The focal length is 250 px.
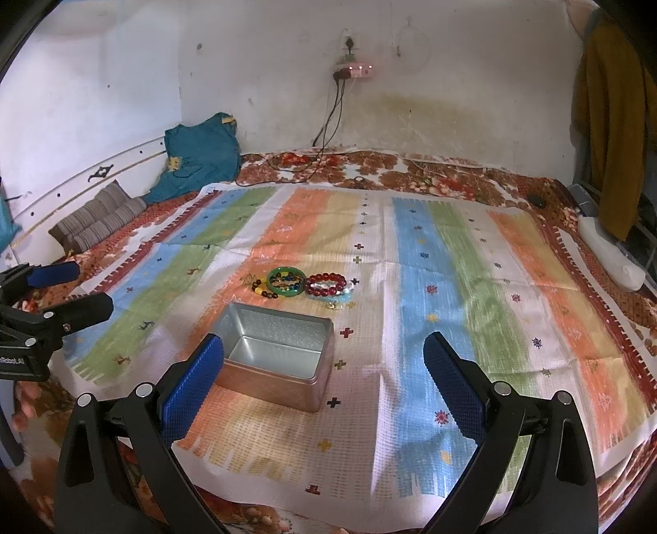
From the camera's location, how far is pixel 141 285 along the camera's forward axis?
1.414ft

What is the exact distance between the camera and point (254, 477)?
0.17 metres

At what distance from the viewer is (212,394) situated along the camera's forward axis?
0.26 metres

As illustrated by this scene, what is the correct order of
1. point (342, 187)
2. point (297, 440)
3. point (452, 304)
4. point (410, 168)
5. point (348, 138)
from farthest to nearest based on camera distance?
point (348, 138)
point (410, 168)
point (342, 187)
point (452, 304)
point (297, 440)

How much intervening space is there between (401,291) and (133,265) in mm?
616

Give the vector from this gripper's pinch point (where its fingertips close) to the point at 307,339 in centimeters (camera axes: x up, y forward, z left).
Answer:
(-5.5, 18.8, 2.7)

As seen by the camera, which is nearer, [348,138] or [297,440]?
[297,440]

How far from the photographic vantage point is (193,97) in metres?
1.01

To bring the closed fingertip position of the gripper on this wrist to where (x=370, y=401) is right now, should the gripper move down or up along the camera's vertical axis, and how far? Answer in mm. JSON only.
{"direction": "down", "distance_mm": 112}

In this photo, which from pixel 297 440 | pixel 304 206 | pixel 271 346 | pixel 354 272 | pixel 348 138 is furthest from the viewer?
pixel 348 138

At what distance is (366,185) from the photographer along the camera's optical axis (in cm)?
85.7

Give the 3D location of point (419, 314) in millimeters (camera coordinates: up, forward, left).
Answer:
(-73, 383, -146)

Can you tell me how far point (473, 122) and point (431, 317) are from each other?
3.170ft

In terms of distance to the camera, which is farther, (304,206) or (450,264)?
(304,206)

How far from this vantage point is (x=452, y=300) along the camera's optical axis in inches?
15.72

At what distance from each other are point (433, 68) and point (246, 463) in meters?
1.27

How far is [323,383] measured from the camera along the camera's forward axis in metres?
0.26

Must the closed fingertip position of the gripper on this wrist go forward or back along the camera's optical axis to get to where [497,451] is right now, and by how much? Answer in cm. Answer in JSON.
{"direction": "back", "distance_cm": 8.9}

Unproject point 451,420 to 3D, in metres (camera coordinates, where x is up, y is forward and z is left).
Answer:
(-0.179, 0.233, -0.146)

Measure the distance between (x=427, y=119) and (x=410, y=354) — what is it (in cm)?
99.6

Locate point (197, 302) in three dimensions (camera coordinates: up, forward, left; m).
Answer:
(-0.059, 0.393, 0.226)

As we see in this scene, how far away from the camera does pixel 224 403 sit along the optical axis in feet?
0.83

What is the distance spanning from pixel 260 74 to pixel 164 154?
629 mm

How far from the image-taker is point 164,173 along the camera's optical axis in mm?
909

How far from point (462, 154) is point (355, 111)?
0.51 meters

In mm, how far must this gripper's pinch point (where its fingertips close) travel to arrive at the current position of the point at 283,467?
176

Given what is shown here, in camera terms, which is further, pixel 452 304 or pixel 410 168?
pixel 410 168
